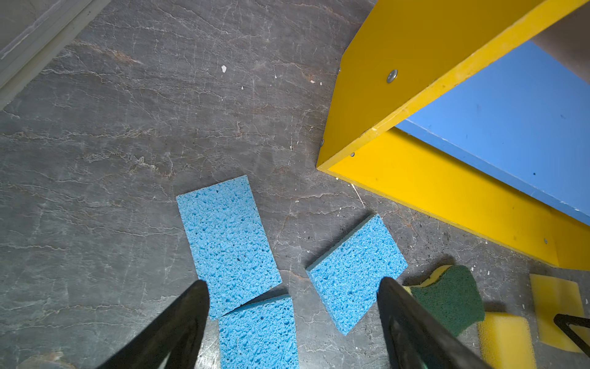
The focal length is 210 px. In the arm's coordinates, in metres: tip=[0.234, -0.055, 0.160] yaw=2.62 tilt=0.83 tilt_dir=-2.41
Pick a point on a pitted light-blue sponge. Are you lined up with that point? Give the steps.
Pitted light-blue sponge: at (230, 249)
Spot straight below the gripper: (253, 267)
Offset right in the image ≈ -0.025 m
Offset up in the image ≈ 0.018 m
Image right, in the arm's axes = (cos(yaw), sin(yaw)) = (cos(2.62), sin(2.62)) = (-0.867, 0.498)
Image up, in the arm's axes = (-sin(yaw), cos(yaw)) = (-0.498, -0.867)
Move = offset right × image right + offset up × image up = -0.025 × (-0.867, 0.498) + 0.018 × (-0.498, -0.867) = (0.013, -0.028) m
Target = tip + move = (0.234, -0.055) + (0.013, -0.028) = (0.247, -0.083) m
Distance to move = √(0.013² + (-0.028)²) = 0.031 m
Lined up (within 0.02 m)? 0.031 ≥ 0.02, so no
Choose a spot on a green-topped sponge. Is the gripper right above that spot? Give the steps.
Green-topped sponge: at (447, 294)
Spot straight below the gripper: (253, 267)
Offset right in the image ≈ 0.257 m
Offset up in the image ≈ -0.039 m
Image right, in the arm's axes = (cos(yaw), sin(yaw)) = (cos(2.62), sin(2.62)) = (-0.867, 0.498)
Image up, in the arm's axes = (-sin(yaw), cos(yaw)) = (-0.498, -0.867)
Move = offset right × image right + offset up × image up = 0.257 × (-0.867, 0.498) + (-0.039) × (-0.498, -0.867) = (-0.203, 0.162) m
Target = tip + move = (0.234, -0.055) + (-0.203, 0.162) = (0.031, 0.107) m
Distance to move = √((-0.203)² + 0.162²) = 0.260 m
Lined up (within 0.02 m)? 0.260 ≥ 0.02, so no
